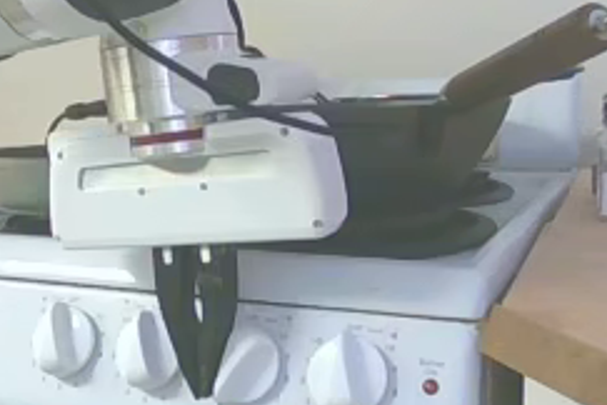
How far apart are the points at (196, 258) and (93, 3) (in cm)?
18.3
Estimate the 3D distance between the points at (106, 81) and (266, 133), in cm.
10.6
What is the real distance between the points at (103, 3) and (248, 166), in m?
0.136
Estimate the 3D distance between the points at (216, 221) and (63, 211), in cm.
11.5
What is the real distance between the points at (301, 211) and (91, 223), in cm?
14.9
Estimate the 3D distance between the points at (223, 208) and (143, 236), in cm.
6.1
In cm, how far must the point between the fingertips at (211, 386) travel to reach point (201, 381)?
0.9
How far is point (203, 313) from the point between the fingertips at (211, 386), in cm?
5.1
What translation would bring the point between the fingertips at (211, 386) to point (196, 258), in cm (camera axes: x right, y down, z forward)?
-1.0, -8.2, -1.7
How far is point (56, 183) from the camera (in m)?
0.654
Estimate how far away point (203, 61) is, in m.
0.571
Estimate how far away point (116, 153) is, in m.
0.627
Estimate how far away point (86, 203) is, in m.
0.643
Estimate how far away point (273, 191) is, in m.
0.572
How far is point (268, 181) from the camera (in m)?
0.573
